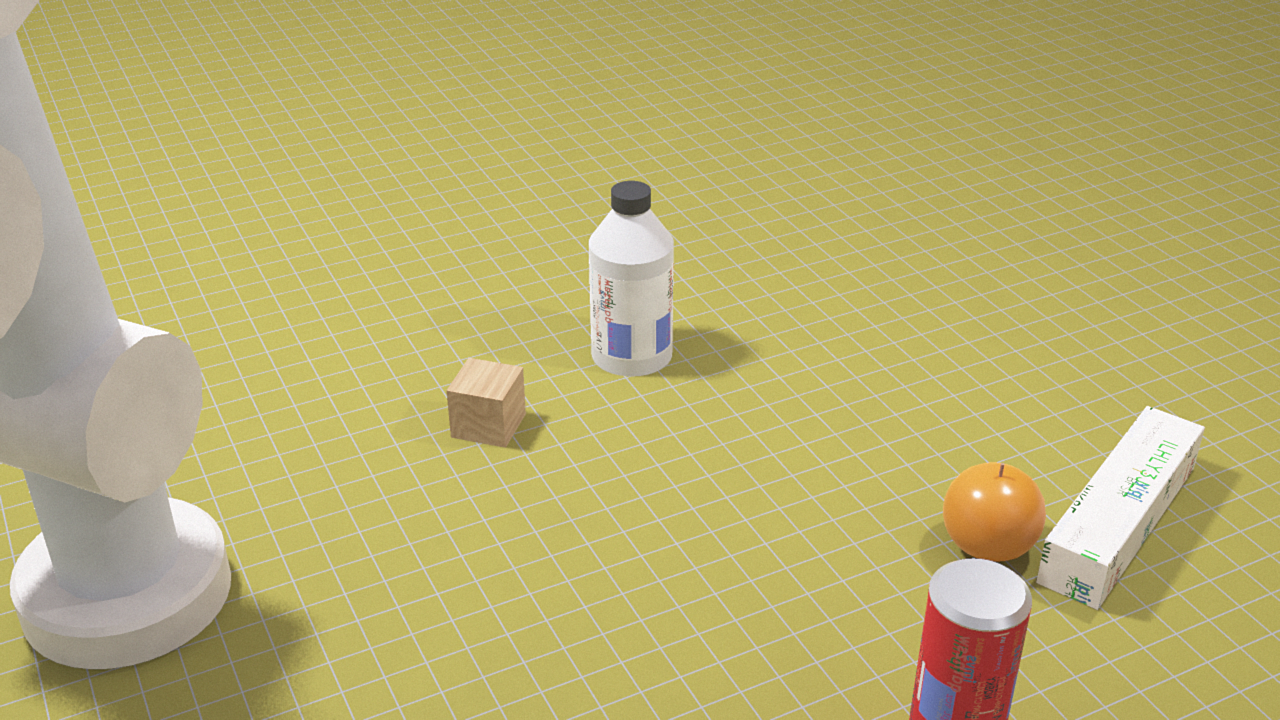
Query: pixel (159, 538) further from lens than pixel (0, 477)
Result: no
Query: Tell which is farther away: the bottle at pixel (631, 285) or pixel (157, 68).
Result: pixel (157, 68)
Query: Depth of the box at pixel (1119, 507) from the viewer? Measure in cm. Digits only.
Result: 96.7
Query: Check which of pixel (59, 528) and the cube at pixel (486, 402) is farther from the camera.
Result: cube at pixel (486, 402)
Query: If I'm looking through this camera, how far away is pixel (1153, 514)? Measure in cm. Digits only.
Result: 99.0
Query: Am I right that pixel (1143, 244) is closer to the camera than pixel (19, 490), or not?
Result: no
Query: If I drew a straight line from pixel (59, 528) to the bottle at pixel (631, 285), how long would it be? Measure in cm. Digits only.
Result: 43.9
